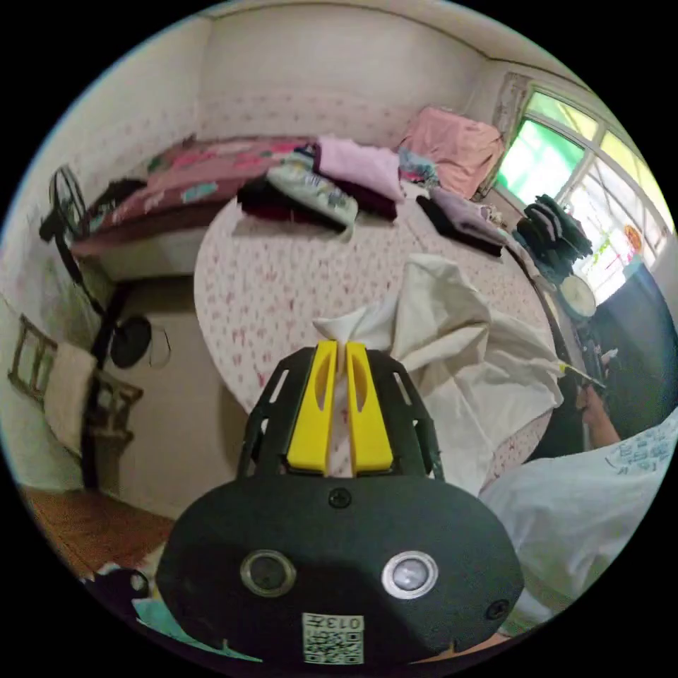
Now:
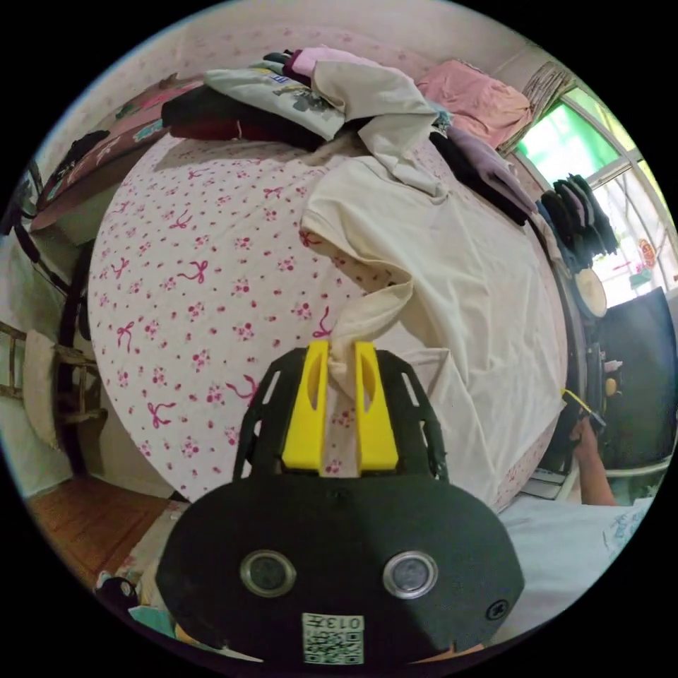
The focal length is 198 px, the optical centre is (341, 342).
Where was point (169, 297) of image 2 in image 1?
[271, 316]
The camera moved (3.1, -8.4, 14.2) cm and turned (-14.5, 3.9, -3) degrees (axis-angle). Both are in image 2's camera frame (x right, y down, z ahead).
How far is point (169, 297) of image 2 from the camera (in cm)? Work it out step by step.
Same point in image 1: (271, 316)
Lens distortion: too large to triangulate
Estimated depth: about 14.2 cm
